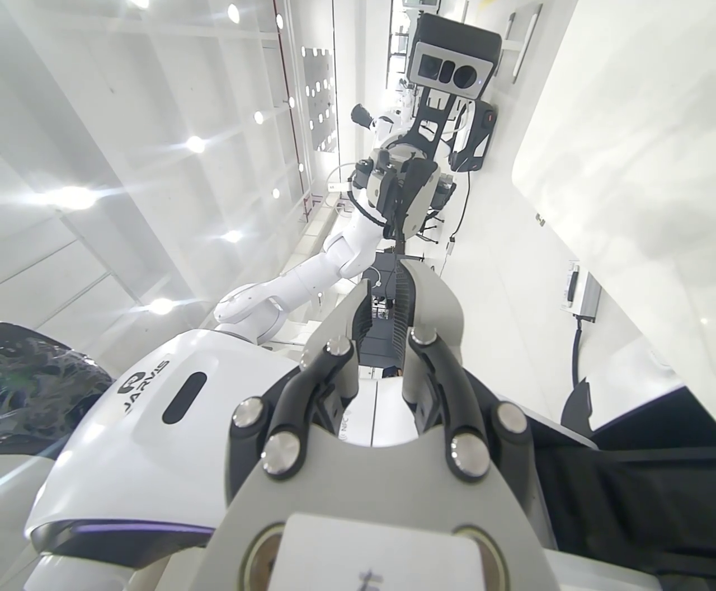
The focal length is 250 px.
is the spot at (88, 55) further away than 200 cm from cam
yes

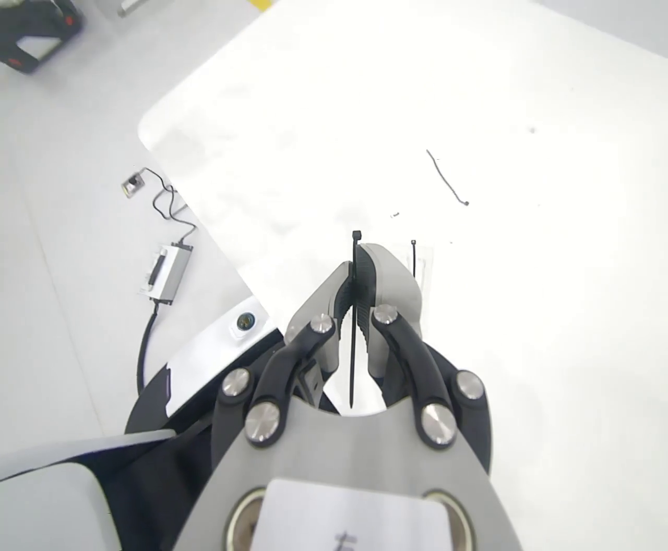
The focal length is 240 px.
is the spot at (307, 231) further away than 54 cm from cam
no

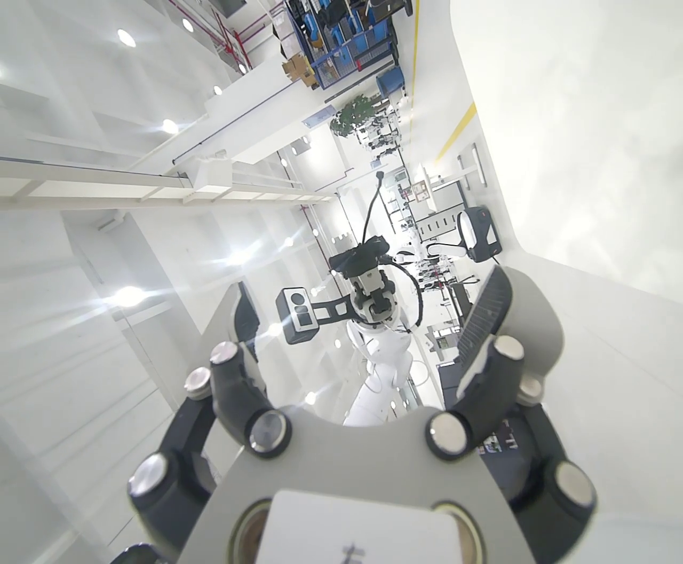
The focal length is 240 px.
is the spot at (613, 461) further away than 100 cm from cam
yes

